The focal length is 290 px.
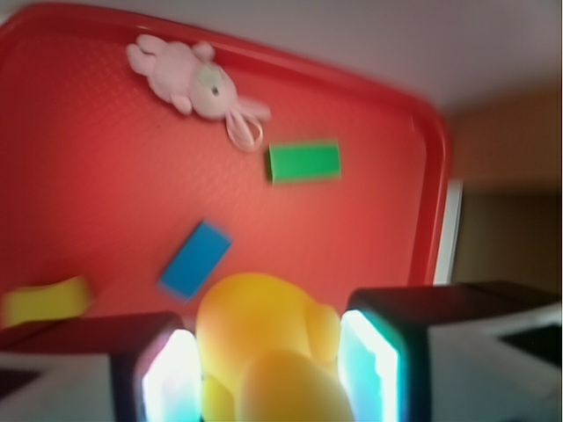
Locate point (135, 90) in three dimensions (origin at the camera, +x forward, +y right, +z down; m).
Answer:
(0.205, -0.096, -0.090)

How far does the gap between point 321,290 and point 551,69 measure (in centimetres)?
23.9

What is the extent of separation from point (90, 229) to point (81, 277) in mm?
38

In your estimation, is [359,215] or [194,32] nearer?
[194,32]

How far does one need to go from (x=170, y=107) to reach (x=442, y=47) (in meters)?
0.196

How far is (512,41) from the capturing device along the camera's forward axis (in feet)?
0.539

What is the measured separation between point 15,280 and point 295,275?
0.218 m

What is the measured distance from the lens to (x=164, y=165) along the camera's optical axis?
8.50 inches

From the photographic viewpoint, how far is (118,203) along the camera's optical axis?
8.36 inches

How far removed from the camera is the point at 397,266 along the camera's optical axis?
0.272m

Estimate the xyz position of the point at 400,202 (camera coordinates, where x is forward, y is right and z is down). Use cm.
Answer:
(26.5, 12.3, -1.2)

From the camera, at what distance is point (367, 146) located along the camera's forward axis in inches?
9.84

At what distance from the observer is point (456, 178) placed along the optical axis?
259 mm

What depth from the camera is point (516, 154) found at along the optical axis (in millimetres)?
207

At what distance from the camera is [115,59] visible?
7.86 inches

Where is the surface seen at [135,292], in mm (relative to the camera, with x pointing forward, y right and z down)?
(221, -102, 60)

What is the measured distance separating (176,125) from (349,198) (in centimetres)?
15.3

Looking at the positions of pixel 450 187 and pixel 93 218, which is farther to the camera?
pixel 450 187

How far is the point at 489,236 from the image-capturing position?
0.266 m

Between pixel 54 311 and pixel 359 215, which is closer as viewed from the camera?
pixel 54 311

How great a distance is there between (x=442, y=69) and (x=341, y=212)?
0.134m
